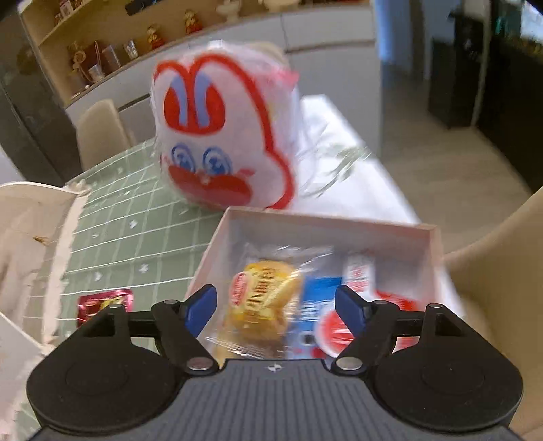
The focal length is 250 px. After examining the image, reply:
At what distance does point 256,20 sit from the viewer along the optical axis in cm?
82.7

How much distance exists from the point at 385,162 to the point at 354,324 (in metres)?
1.63

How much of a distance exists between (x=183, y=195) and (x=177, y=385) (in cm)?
32.4

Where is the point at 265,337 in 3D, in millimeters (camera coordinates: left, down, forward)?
(7, 81, 177)

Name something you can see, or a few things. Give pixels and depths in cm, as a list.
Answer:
- yellow mini bread packet (263, 299): 18.0 cm
- blue packet (314, 305): 20.9 cm
- rabbit-face bag (221, 146): 24.8 cm
- open cardboard box (326, 226): 22.2 cm

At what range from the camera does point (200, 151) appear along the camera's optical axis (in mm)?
260

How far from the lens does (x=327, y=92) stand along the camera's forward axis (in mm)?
1115

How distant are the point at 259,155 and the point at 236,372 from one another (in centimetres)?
22.0

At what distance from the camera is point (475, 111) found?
4.758 feet

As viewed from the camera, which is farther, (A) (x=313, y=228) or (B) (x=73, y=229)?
(B) (x=73, y=229)

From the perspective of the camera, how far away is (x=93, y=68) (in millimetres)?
918

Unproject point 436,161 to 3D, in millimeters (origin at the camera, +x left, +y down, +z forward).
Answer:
(-1097, -461, 1423)

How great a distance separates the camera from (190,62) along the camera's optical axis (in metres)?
0.20

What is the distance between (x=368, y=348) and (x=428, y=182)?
160.2cm

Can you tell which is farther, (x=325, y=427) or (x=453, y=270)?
(x=453, y=270)

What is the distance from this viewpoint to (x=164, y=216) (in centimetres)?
36.7

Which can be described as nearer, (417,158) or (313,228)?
(313,228)

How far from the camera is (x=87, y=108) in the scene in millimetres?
994
